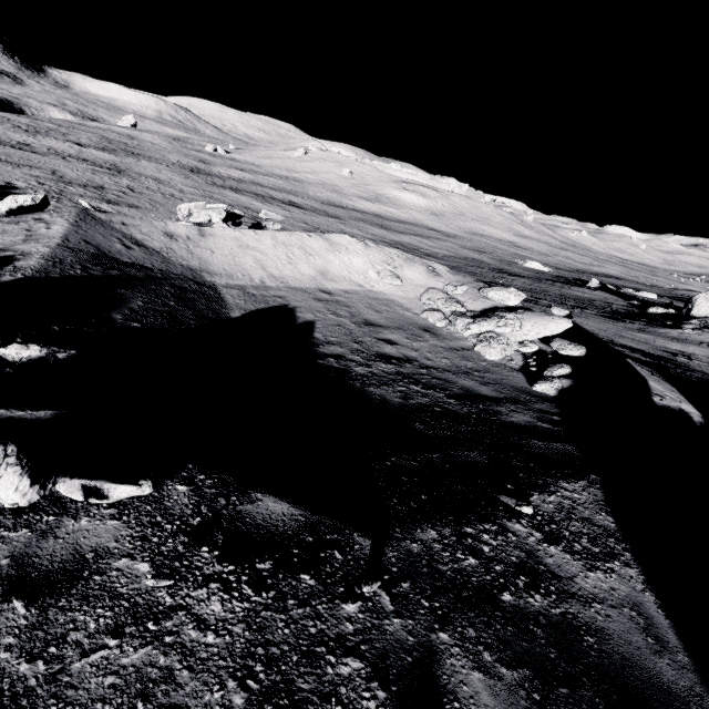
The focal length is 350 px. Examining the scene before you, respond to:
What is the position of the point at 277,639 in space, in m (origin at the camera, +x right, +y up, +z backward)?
(-0.50, -1.84, -2.29)

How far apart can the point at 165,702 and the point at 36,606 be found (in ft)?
3.51

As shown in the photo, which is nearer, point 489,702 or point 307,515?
point 489,702

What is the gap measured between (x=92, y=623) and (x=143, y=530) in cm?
65

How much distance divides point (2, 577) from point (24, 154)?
65020mm

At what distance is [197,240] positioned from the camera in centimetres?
1263

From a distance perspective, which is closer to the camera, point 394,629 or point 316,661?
point 316,661

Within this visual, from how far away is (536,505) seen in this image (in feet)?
13.0

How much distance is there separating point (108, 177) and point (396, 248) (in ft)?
127

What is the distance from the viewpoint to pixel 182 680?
2.03m

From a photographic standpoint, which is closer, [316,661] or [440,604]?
[316,661]

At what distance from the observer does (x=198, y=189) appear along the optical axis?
2115 inches

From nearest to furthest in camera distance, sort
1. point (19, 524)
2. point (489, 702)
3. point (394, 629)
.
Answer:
point (489, 702)
point (394, 629)
point (19, 524)

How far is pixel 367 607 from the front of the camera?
2.55 meters

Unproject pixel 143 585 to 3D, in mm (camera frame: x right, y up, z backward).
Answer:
(-1457, -1595, -2447)

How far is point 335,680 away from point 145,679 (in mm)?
1081

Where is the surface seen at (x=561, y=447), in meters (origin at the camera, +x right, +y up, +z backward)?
(3.20, -1.43, -5.49)

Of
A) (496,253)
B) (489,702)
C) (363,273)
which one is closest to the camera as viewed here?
(489,702)

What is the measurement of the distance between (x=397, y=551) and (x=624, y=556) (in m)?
2.45

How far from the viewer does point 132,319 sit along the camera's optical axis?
671 cm

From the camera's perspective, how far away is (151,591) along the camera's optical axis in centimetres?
243

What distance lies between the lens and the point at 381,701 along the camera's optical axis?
81.4 inches

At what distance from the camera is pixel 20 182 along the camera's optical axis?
33781mm
